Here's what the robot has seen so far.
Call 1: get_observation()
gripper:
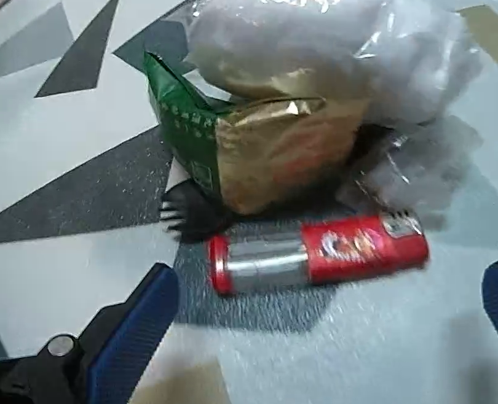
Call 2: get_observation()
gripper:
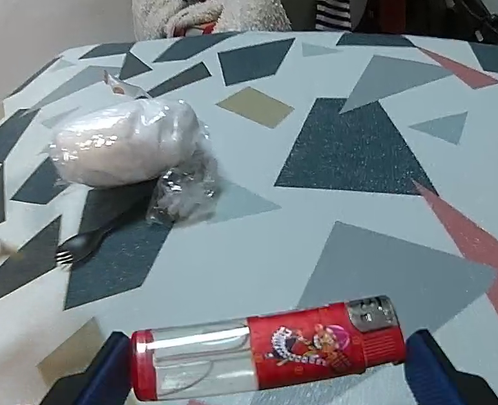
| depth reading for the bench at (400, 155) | 30 cm |
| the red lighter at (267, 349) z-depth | 11 cm |
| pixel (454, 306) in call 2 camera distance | 19 cm |
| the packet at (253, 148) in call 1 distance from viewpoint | 13 cm |
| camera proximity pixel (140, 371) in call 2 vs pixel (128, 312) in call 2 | Pixel (140, 371) in call 2 |
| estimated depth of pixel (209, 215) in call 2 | 28 cm |
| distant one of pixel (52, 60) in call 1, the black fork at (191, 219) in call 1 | Pixel (52, 60) in call 1 |
